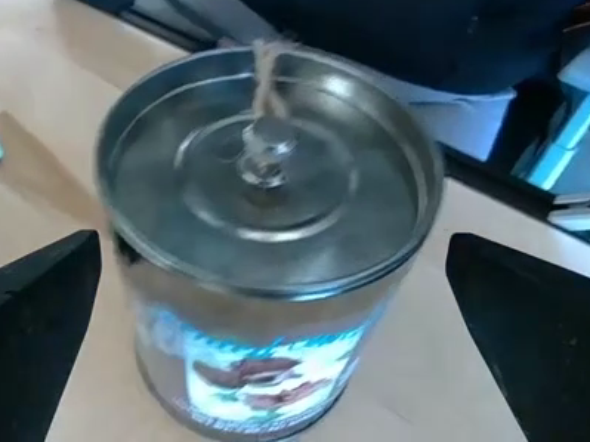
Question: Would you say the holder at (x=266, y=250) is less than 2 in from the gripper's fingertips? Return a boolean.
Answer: true

